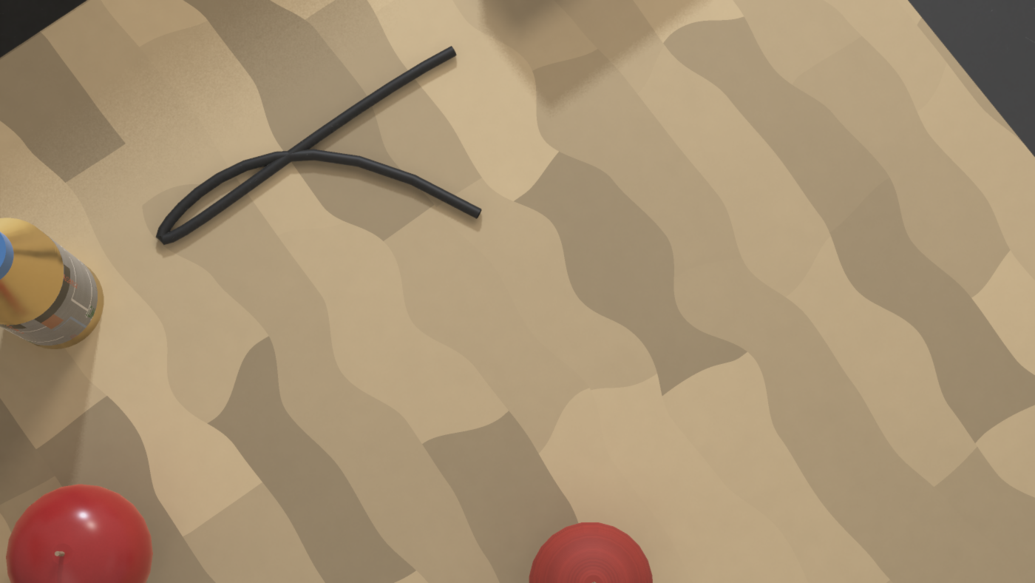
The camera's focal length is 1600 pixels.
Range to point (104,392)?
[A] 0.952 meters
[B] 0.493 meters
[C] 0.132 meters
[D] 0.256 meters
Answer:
A
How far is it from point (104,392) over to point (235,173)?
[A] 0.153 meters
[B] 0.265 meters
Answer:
A
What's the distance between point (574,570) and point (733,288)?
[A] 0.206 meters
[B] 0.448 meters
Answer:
A
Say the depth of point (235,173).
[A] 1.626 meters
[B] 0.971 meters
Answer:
B
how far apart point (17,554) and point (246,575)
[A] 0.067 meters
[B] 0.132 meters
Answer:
B
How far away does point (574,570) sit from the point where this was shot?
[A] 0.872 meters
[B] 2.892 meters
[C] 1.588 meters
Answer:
A
